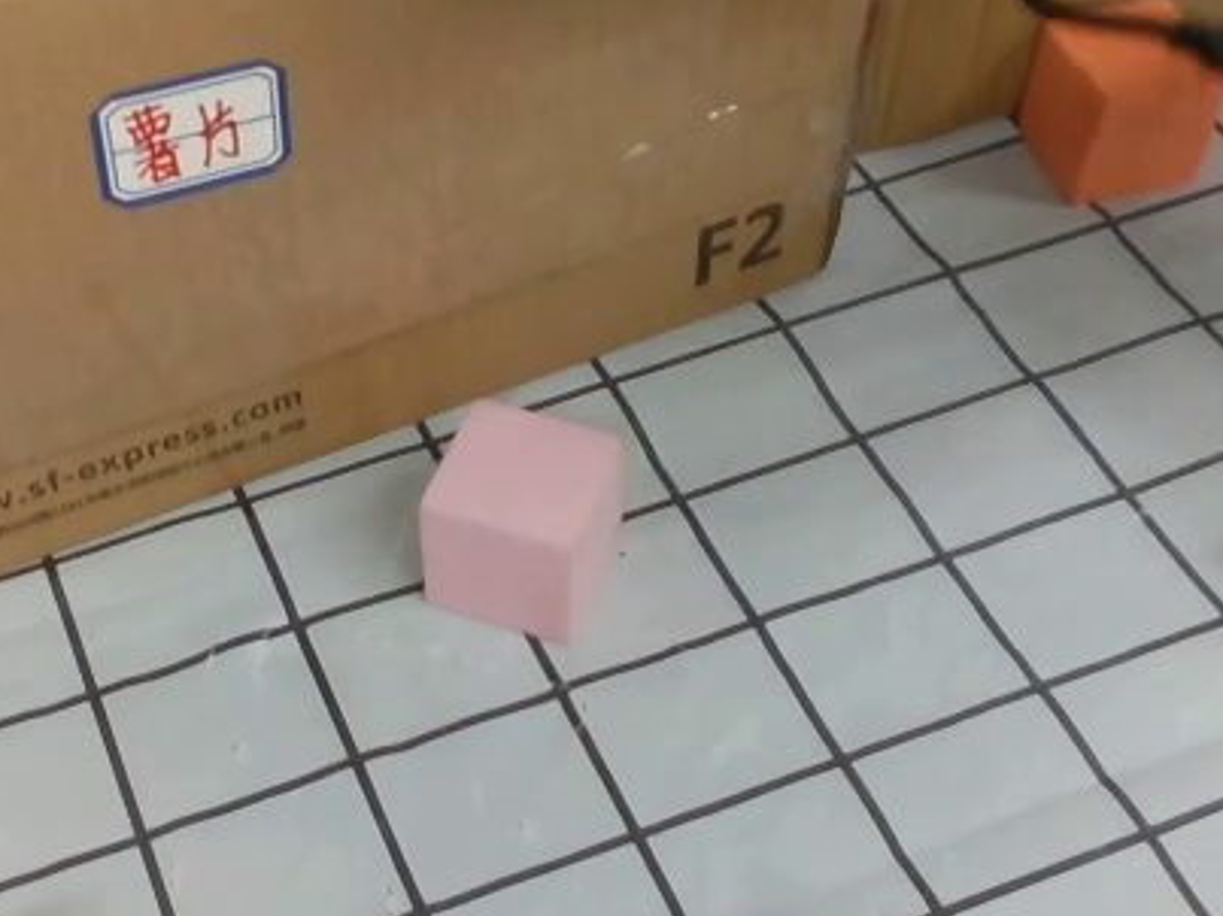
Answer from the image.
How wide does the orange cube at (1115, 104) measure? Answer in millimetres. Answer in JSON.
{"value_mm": 51}
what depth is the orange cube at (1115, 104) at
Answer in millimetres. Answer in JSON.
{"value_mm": 474}
